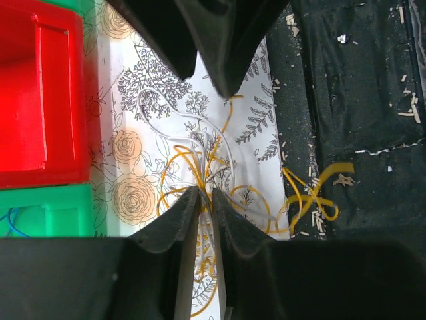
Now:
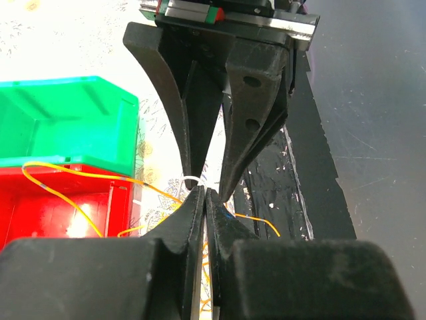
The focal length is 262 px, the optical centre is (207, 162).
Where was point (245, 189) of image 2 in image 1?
[289, 14]
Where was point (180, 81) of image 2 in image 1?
moved
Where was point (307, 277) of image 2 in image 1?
on the gripper
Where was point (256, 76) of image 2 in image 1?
moved
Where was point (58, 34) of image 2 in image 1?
out of view
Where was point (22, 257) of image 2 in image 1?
on the gripper
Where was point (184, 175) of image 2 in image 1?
moved
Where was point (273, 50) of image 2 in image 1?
moved
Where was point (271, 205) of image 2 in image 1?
[341, 37]
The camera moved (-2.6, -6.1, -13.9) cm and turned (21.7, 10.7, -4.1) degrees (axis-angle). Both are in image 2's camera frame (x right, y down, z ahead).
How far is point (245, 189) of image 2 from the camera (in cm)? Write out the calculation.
Same point in image 1: (289, 14)
Lens distortion: small
Without the rotation = (289, 14) rotated by (-21.7, -10.7, 4.1) degrees = (236, 133)
Shift in y = 133 - 189 = -56 px
Pixels from centre = 133 - 162 = -29 px
Depth = (focal length · move down - pixels from centre · move ahead) / shift = (262 · (-6.1) - (-29) · (-13.9)) / (-56) = (-1598.2 - 403.1) / (-56) = -2001.3 / (-56) = 35.7 cm
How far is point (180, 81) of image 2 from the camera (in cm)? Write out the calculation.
Same point in image 1: it moved, so can't triangulate
Depth ≈ 13.9 cm
